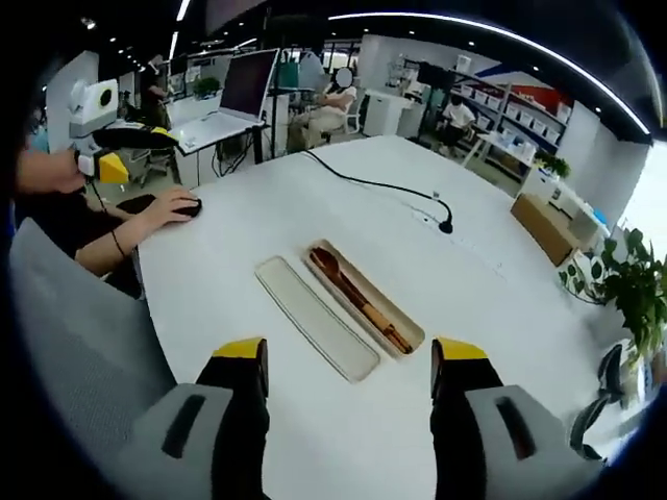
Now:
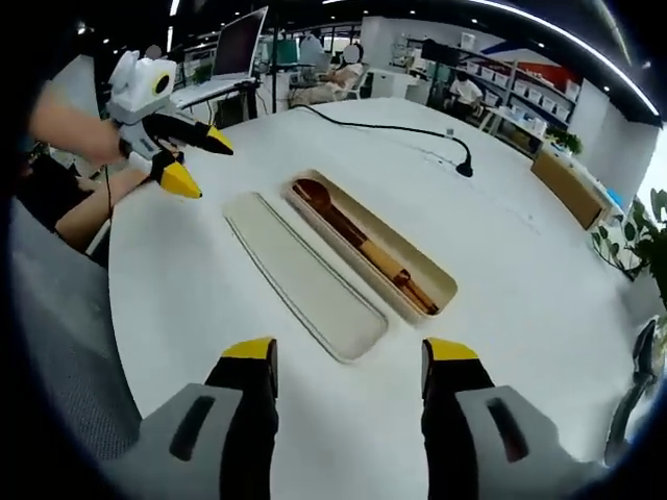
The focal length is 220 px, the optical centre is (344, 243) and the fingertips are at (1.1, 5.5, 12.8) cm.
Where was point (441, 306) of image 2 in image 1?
[414, 347]
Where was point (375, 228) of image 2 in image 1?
[372, 292]
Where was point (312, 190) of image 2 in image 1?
[325, 259]
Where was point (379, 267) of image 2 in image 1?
[374, 322]
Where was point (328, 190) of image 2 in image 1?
[337, 259]
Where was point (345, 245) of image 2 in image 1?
[351, 307]
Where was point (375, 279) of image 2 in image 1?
[371, 331]
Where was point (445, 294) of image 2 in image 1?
[418, 338]
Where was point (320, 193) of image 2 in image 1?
[331, 262]
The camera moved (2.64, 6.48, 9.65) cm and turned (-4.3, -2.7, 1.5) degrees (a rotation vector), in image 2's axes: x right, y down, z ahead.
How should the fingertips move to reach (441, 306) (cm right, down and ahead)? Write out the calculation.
In image 1: (414, 347)
Lens distortion: too large to triangulate
Estimated depth ≈ 16.8 cm
Right of the camera ≈ 8.2 cm
Down from the camera ≈ 5.4 cm
From the fingertips = (right, down, depth) - fingertips = (8.2, 5.4, 16.8) - (1.1, 5.5, 12.8) = (7.1, -0.1, 4.0) cm
If I closed now, would that point be between the fingertips? no
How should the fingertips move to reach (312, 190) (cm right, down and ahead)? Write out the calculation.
In image 1: (325, 259)
Lens distortion: small
Corrected for the turn = (325, 259) rotated by (4.3, 2.7, -1.5) degrees = (336, 243)
Shift in y = 243 - 190 = 53 px
Pixels from centre = 243 - 243 = 0 px
Depth = (focal length × move down - pixels from centre × move ahead) / shift = (220 × 6.48 - 0 × 9.65) / 53 = (1425.6 - 0) / 53 = 1425.6 / 53 = 26.9 cm
Right of the camera ≈ -4.1 cm
Down from the camera ≈ -6.7 cm
From the fingertips = (right, down, depth) - fingertips = (-4.1, -6.7, 26.9) - (1.1, 5.5, 12.8) = (-5.2, -12.2, 14.1) cm
If I closed now, would that point be between the fingertips? no
